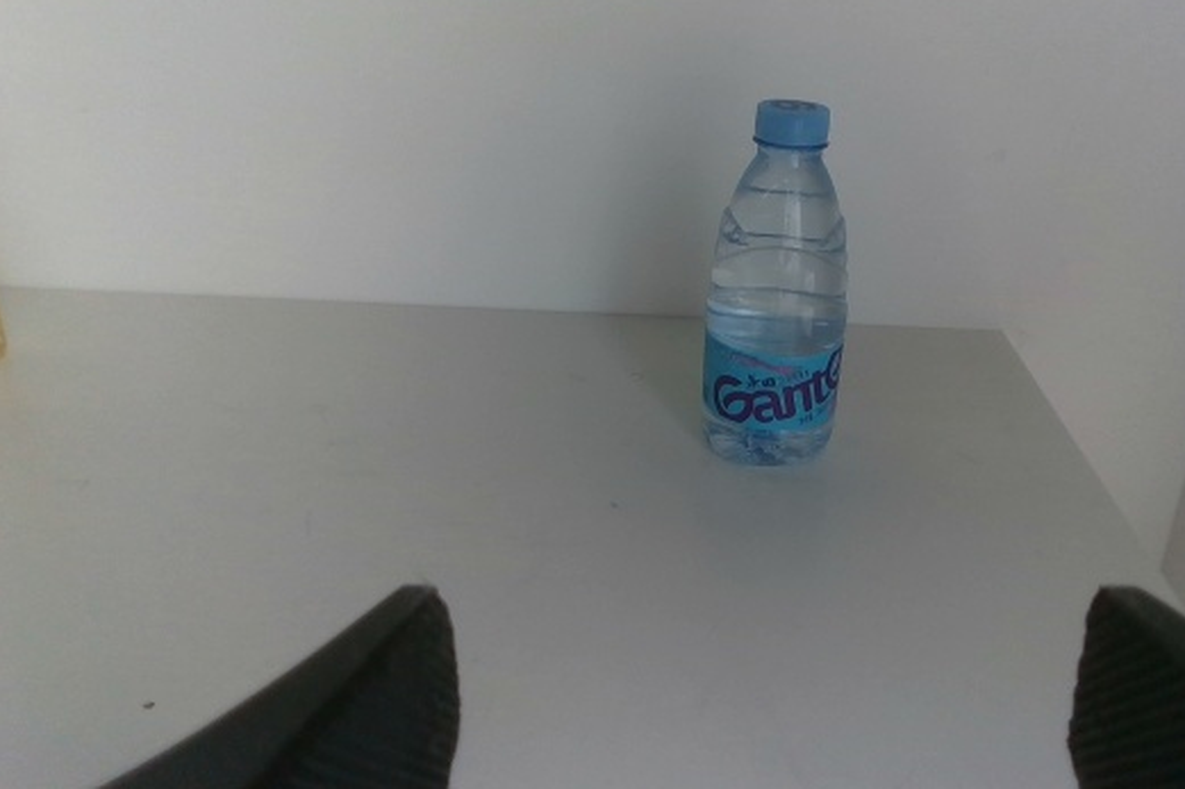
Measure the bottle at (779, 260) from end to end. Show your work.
Real span: about 17.0 cm
Edge pixels: (767, 465), (789, 102)
Span in the image = sqrt((789 - 767)^2 + (465 - 102)^2) = 364 px
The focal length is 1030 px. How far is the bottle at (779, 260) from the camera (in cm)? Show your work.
Distance from the camera = focal length * real span / span in the image = 1030 * 17.0 / 364 = 48.1 cm
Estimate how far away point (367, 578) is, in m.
0.406
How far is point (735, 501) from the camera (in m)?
0.480
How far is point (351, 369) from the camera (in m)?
0.564
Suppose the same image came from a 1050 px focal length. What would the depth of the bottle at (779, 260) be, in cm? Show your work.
Distance from the camera = focal length * real span / span in the image = 1050 * 17.0 / 364 = 49.0 cm
